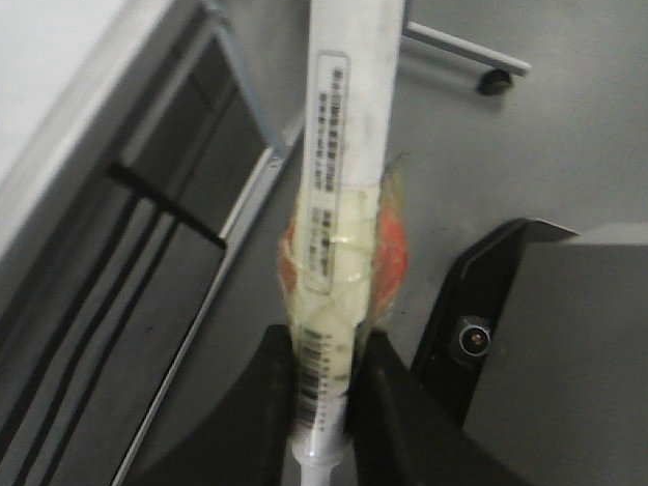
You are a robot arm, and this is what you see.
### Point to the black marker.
There isn't a black marker in this view.

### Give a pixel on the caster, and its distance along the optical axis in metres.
(496, 83), 1.065 meters

